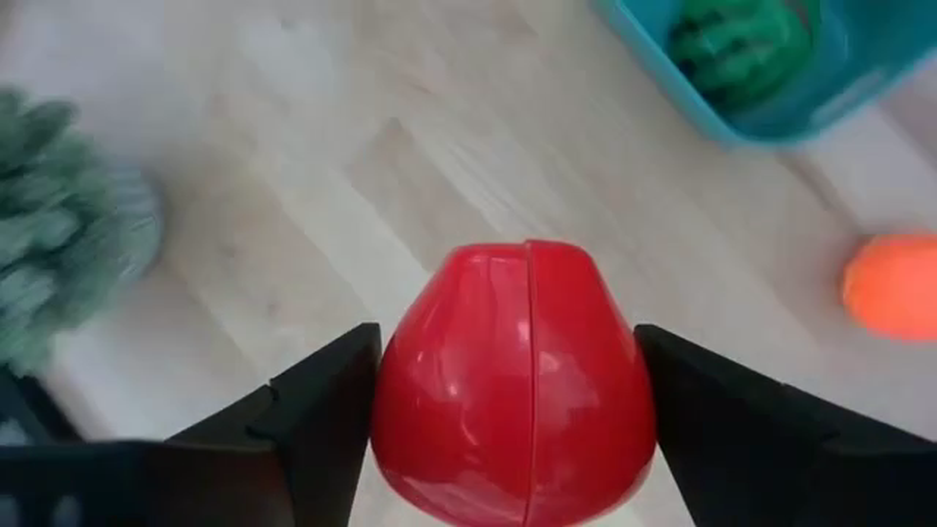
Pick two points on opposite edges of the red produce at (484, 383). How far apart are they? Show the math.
Physical size ≈ 5.1 cm
Edges: (376, 383), (650, 383)
Size in pixels = 650 - 376 = 274 px
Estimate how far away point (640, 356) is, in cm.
9.3
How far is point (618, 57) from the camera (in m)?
0.255
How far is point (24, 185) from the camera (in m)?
0.225
